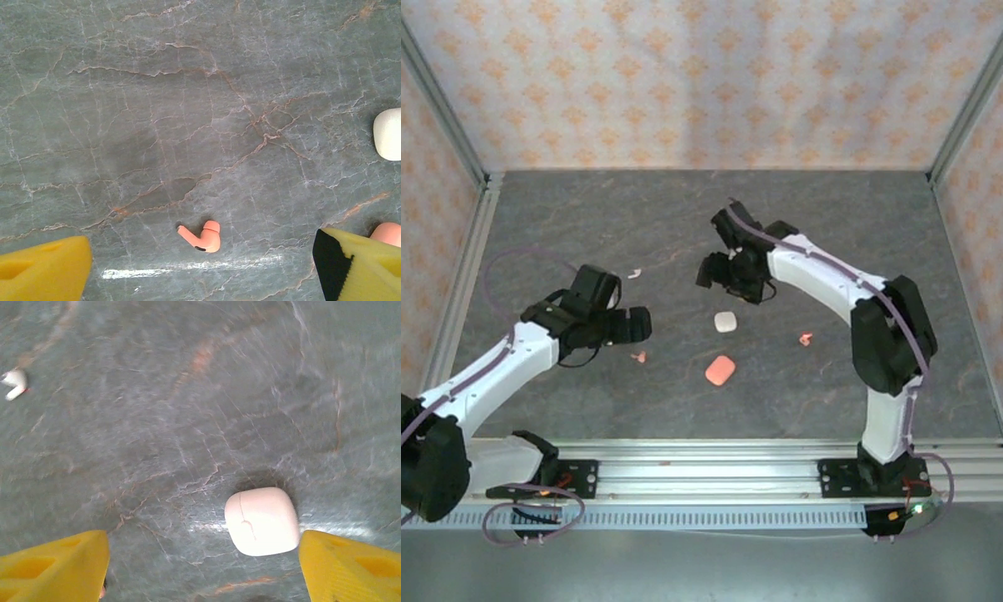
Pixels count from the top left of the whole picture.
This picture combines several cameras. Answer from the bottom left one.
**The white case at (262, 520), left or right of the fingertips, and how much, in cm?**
right by 3.7cm

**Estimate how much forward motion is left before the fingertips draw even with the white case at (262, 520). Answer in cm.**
about 4.9cm

